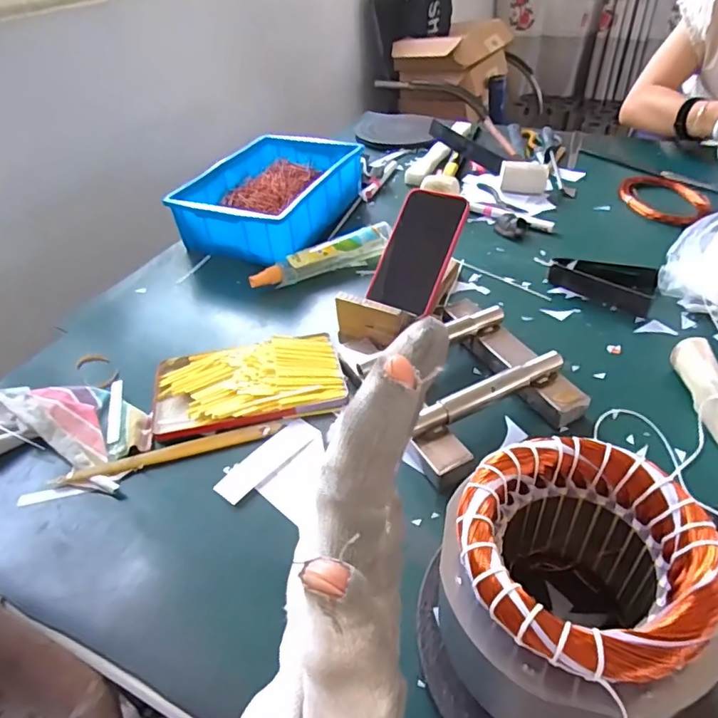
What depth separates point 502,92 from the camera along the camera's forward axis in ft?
5.57

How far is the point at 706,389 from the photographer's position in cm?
48.1

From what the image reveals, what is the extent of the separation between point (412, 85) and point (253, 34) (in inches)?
21.38

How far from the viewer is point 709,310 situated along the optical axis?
1.987ft

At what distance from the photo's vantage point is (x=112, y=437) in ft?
1.70

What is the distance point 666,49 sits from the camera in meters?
0.97

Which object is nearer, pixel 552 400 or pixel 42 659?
pixel 552 400

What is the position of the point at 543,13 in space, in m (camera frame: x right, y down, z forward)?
(0.829, -1.557, 2.351)

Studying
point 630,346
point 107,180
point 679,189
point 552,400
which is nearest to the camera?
point 552,400

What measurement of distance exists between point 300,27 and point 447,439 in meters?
1.43

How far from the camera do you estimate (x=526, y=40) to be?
2.45 metres

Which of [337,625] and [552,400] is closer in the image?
[337,625]

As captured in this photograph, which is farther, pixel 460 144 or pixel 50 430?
pixel 460 144

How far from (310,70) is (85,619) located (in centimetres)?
156.7

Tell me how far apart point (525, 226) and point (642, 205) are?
8.07 inches

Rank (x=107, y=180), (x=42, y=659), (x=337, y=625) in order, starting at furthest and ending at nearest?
(x=107, y=180), (x=42, y=659), (x=337, y=625)

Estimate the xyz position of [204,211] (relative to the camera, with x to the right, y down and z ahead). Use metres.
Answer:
(-0.216, -0.205, 0.728)

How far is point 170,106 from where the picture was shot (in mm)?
1355

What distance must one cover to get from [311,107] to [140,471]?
1433mm

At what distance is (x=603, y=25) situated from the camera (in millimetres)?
2309

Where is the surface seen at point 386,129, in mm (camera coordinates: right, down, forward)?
(57, -480, 1090)

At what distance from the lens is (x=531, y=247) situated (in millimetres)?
746

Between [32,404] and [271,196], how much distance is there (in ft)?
1.47
